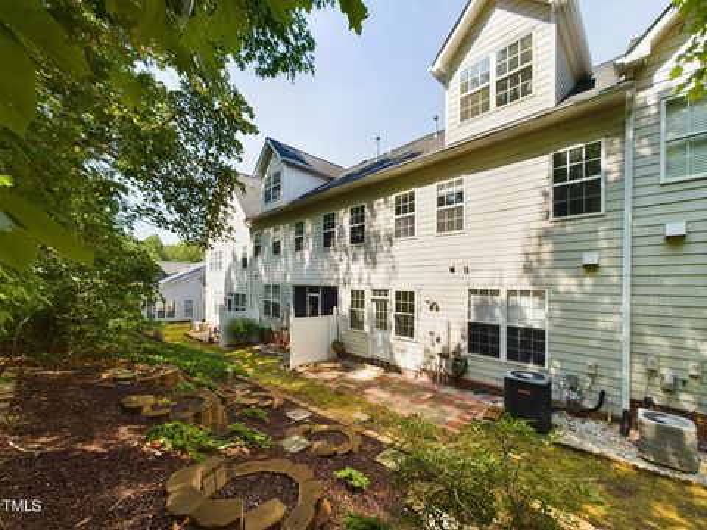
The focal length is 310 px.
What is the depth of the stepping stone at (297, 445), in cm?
412.3
